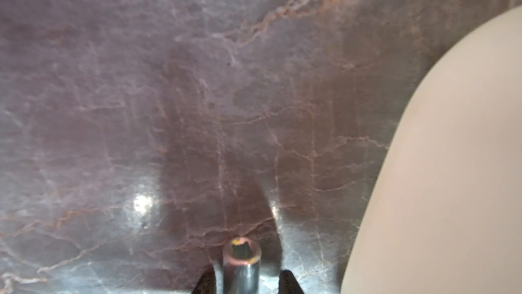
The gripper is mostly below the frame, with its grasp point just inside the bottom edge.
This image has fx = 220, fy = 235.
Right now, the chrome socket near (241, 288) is 0.005 m from the gripper tips.
